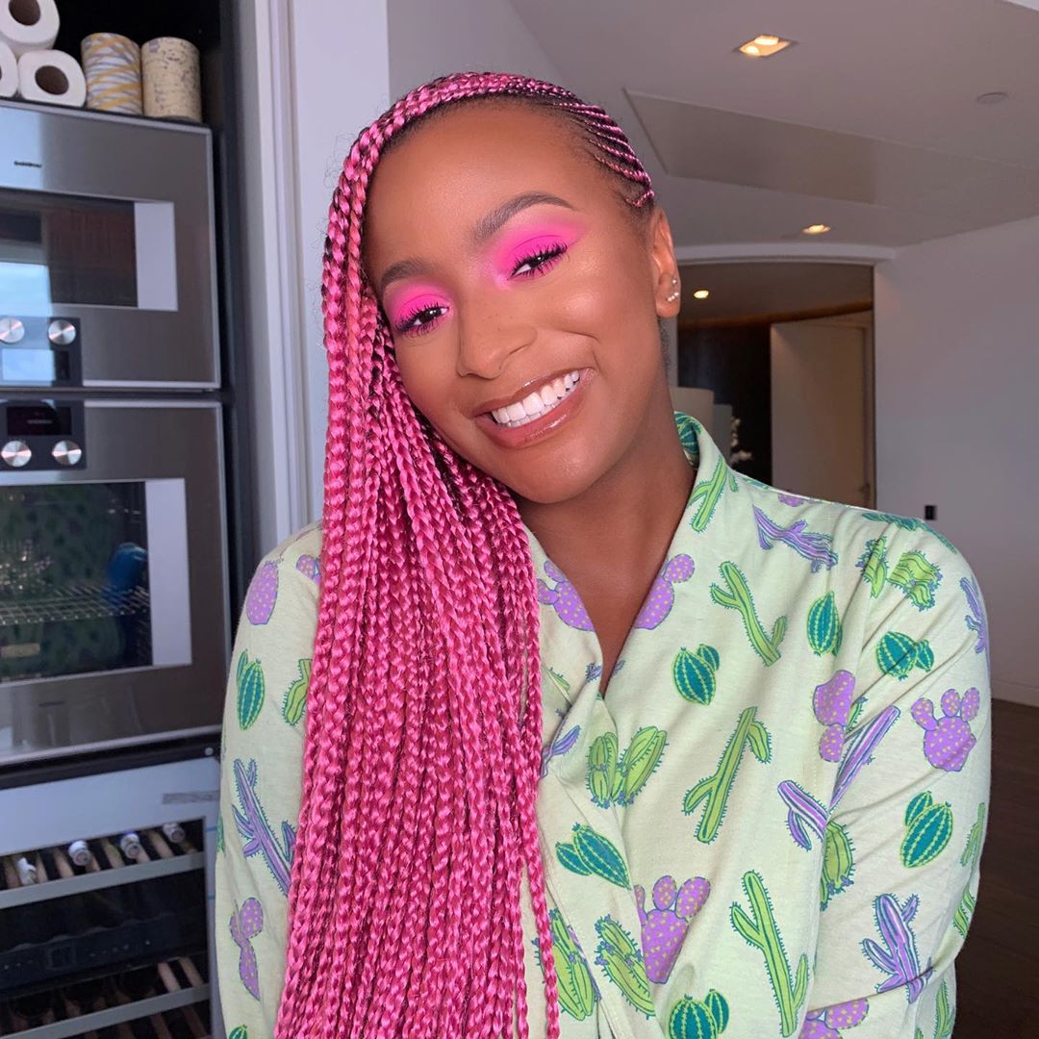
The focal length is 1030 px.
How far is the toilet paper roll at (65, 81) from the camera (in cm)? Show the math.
Endpoints: (18, 78), (85, 78)
Actual size ≈ 9.3 cm
Apparent size = 85 - 18 = 67 px
Distance = focal length · actual size / apparent size = 1030 · 9.3 / 67 = 143.0 cm
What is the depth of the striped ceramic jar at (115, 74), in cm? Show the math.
Endpoints: (111, 33), (111, 113)
Actual size ≈ 11.7 cm
Apparent size = 113 - 33 = 80 px
Distance = focal length · actual size / apparent size = 1030 · 11.7 / 80 = 150.6 cm
